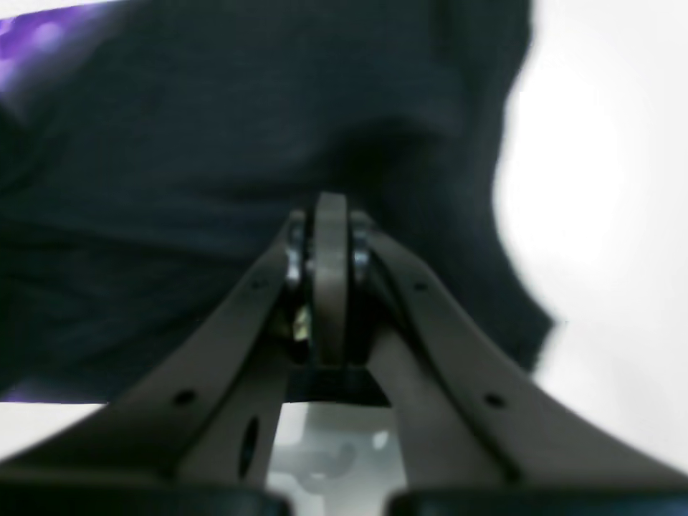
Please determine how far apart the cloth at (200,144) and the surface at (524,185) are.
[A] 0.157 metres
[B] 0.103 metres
[A] 0.157 metres
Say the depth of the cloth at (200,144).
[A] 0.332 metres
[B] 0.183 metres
[B] 0.183 metres
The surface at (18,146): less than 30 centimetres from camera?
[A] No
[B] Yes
[B] Yes
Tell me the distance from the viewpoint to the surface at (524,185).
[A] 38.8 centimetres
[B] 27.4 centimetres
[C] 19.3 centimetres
[C] 19.3 centimetres
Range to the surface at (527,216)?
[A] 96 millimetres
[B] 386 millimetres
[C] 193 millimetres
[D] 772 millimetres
[C] 193 millimetres
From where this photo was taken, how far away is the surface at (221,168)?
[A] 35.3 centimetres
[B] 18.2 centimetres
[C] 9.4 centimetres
[B] 18.2 centimetres
